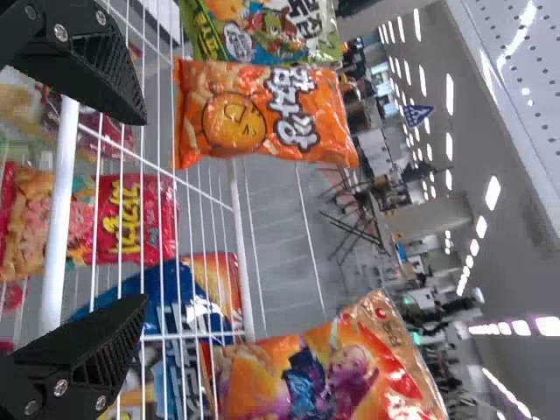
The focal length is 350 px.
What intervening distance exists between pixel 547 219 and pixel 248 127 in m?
0.32

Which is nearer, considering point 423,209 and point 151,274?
point 151,274

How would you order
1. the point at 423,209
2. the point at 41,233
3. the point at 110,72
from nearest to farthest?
the point at 110,72 → the point at 41,233 → the point at 423,209

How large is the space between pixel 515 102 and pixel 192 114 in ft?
1.18

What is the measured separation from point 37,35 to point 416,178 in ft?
21.62

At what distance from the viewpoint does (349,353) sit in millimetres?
329

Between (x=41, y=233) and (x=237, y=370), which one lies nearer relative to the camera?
(x=237, y=370)

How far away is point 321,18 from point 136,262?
1.449ft

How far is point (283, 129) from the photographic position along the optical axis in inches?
16.09

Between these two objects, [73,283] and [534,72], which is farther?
[73,283]

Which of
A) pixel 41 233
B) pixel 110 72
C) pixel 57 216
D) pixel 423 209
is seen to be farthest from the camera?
pixel 423 209

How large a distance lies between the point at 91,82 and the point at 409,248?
6255mm

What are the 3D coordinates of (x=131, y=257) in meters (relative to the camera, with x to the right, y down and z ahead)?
(-0.210, 0.069, 0.474)

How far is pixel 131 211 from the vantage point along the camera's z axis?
0.51 meters

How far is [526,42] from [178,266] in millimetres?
473

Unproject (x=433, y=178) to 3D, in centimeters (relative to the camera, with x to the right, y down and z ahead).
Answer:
(261.9, -51.0, 601.9)

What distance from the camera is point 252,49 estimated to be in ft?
1.60

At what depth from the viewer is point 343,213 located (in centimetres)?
507.1

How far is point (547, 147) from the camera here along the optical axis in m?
0.35

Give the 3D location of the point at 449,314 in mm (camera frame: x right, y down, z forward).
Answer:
(1846, 1194, 3824)

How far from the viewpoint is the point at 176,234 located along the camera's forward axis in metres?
0.54

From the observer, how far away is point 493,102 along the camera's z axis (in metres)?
0.38

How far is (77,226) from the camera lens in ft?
1.53
